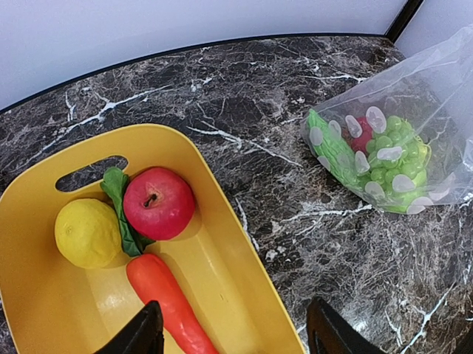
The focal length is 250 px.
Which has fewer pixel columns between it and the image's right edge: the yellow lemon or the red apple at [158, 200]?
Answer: the red apple
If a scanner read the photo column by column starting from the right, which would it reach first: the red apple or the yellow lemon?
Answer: the red apple
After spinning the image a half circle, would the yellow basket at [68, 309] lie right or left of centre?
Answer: right
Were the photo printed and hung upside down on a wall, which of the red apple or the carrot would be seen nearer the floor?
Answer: the red apple
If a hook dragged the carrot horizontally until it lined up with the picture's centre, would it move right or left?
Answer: right
